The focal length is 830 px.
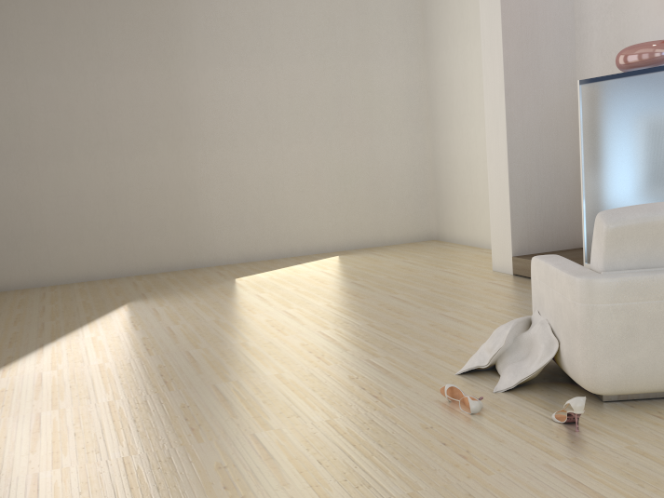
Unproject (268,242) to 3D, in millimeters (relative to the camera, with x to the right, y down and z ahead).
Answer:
(-738, -74, 9604)

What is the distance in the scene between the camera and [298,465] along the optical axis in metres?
3.18

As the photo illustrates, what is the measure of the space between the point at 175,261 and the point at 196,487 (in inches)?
252

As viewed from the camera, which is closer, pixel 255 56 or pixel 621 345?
pixel 621 345

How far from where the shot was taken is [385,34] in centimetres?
984

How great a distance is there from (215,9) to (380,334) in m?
5.26

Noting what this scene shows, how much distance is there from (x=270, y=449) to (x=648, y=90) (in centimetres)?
360

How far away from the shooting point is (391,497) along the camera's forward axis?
2.83m

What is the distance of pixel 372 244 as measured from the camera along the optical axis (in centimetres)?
1003

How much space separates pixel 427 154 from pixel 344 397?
652cm

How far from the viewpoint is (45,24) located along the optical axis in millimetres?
8624

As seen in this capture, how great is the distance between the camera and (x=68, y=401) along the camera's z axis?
4.31 metres

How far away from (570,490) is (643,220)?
130cm

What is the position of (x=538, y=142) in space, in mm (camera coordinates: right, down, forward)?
(1778, -912, 7184)

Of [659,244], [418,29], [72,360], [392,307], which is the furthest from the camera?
[418,29]

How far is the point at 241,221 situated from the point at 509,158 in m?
3.51

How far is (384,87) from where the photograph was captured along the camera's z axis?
9900 millimetres

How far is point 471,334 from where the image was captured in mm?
5134

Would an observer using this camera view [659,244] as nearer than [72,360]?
Yes

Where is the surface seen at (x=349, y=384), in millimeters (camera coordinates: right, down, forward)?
(91, 700, 4234)

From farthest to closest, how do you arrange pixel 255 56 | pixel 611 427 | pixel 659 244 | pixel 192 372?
1. pixel 255 56
2. pixel 192 372
3. pixel 659 244
4. pixel 611 427

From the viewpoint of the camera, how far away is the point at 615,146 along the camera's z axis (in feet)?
19.1
